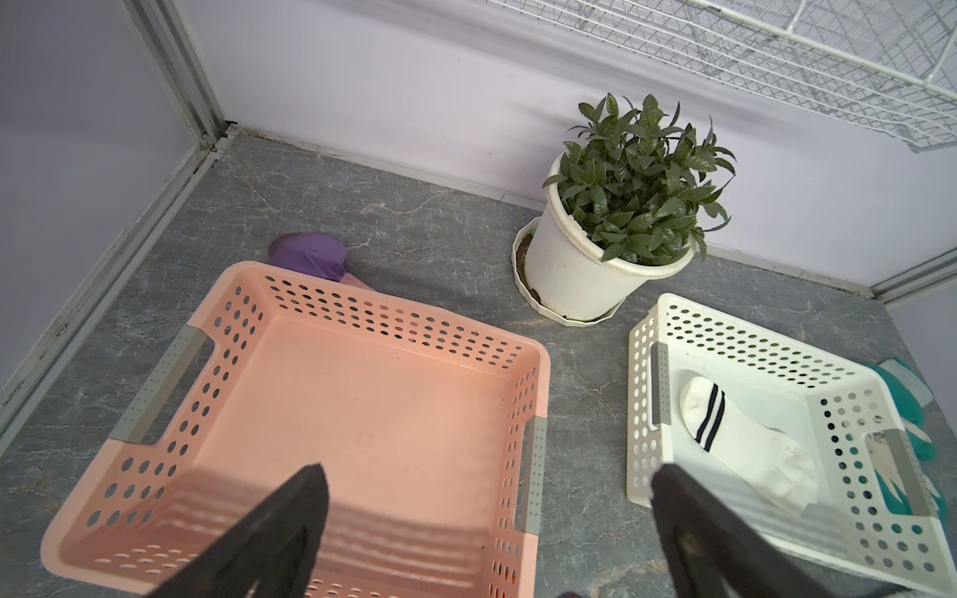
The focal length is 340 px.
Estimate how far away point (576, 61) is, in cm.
39.5
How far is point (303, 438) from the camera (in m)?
0.313
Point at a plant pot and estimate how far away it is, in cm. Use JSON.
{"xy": [579, 285], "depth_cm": 36.6}
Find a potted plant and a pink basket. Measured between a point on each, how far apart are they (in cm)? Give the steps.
Potted plant: at (619, 233), depth ≈ 31.1 cm
Pink basket: at (350, 378), depth ≈ 34.6 cm
Offset across the image ≈ 29.5 cm
Depth offset = 34.6 - 31.1 = 3.5 cm
Distance = √(offset across the image² + depth offset²) = √(29.5² + 3.5²) = 29.7 cm
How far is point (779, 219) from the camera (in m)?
0.534
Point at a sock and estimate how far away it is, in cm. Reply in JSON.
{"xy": [762, 453], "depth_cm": 39.8}
